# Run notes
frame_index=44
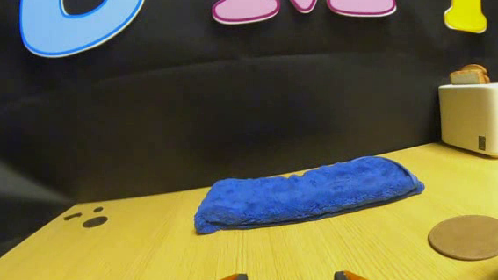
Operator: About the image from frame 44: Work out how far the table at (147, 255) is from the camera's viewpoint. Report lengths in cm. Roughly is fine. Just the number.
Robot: 34
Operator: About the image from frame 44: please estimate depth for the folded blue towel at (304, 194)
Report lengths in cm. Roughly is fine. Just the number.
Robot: 41
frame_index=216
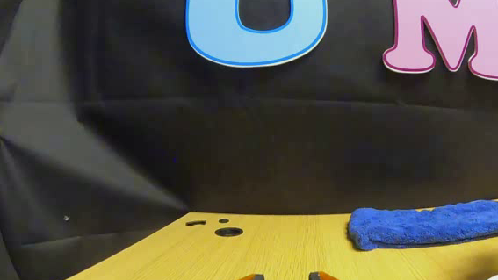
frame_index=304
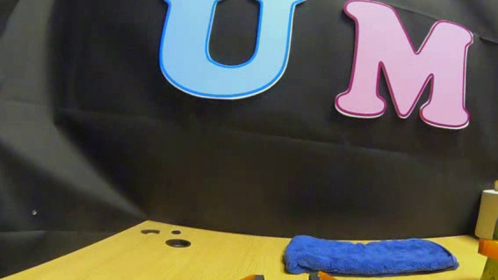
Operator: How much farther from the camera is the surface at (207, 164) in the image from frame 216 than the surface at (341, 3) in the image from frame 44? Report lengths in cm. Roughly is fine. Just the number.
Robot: 15
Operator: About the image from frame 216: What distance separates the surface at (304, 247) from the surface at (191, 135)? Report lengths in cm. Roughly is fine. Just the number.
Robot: 34
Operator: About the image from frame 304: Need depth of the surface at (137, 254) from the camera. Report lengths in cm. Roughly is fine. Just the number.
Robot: 46
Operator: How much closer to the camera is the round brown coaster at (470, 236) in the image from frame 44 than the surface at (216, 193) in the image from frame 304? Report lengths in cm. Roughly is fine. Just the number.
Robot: 43
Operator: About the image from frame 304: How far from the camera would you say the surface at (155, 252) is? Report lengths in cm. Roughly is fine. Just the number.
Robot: 49
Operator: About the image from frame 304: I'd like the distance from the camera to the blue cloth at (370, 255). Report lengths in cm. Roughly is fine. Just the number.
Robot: 47
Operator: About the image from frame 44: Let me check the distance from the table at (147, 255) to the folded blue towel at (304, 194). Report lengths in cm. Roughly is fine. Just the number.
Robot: 25
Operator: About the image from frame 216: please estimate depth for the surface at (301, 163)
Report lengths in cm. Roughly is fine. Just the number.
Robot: 57
